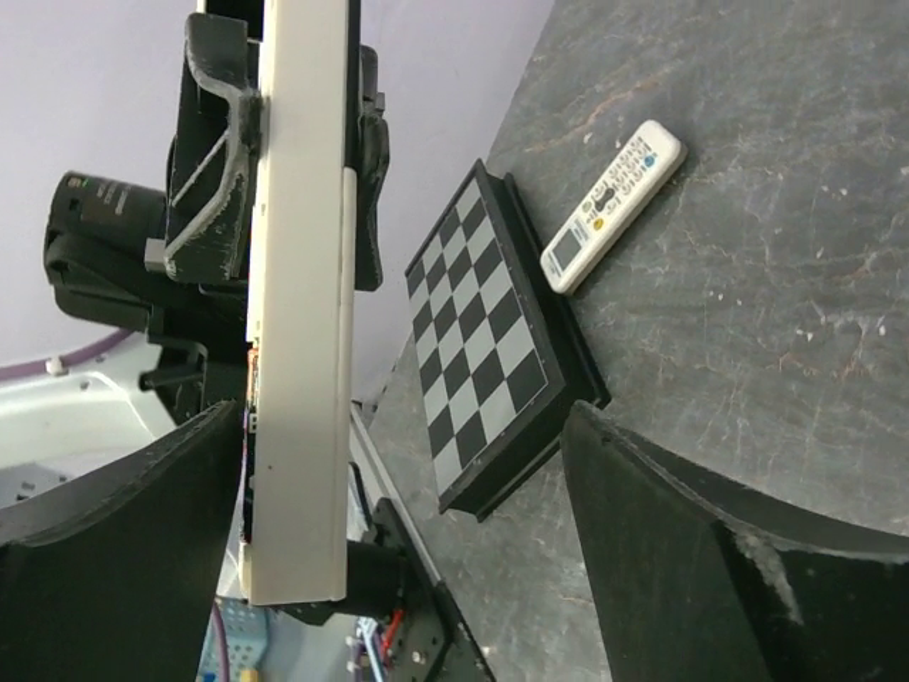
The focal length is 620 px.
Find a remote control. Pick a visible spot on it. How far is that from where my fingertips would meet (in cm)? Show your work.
Where the fingertips would meet: pixel (402, 412), depth: about 15.0 cm
Remote control: pixel (652, 155), depth: about 40.4 cm
Forward = object depth - fingertip depth = 40.4 - 15.0 = 25.4 cm
Right of the fingertips: about 16.3 cm
Down from the fingertips: about -14.1 cm
Straight-line distance = sqrt(forward^2 + right^2 + down^2) = sqrt(25.4^2 + 16.3^2 + (-14.1)^2) = 33.3 cm
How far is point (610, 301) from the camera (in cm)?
43.2
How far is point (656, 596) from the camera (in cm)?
9.3
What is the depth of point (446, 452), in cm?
49.4
